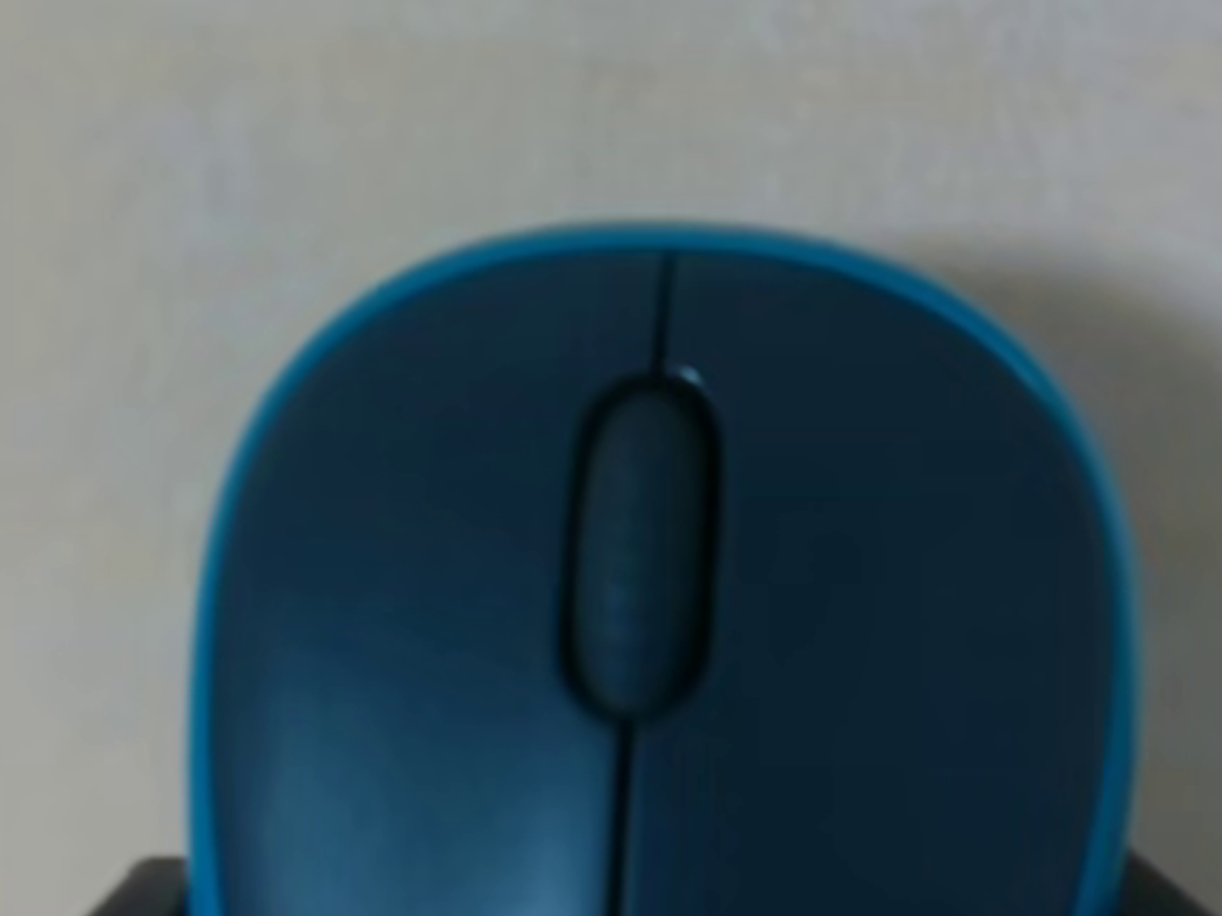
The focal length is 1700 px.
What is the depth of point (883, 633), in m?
0.102
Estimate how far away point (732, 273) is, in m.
0.110
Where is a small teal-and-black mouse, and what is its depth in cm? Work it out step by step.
Position in the image: (659, 713)
Endpoints: (194, 720), (1132, 724)
Span in the image = √((1132 - 194)² + (724 - 720)²) = 938 px
Real span ≈ 5.8 cm
Distance = focal length · real span / span in the image = 1700 · 5.8 / 938 = 10.5 cm
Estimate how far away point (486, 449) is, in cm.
10.6
